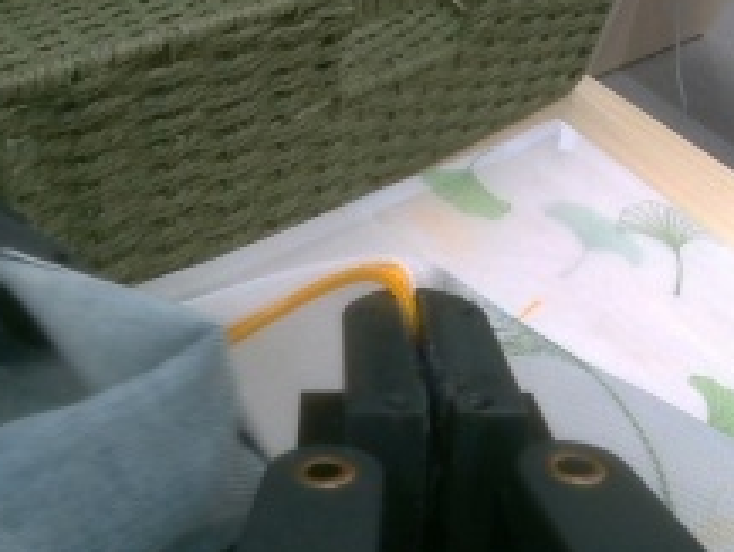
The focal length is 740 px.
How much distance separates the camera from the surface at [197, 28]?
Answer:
Roughly 23.5 cm.
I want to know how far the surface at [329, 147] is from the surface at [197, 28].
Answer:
Roughly 10.0 cm.
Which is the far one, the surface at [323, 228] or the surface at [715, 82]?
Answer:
The surface at [715, 82].
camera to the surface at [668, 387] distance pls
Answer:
Roughly 32.8 cm.
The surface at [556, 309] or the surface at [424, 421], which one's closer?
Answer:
The surface at [424, 421].
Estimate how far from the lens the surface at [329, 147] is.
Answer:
Roughly 32.6 cm.
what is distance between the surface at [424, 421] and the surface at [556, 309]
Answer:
Roughly 28.0 cm.
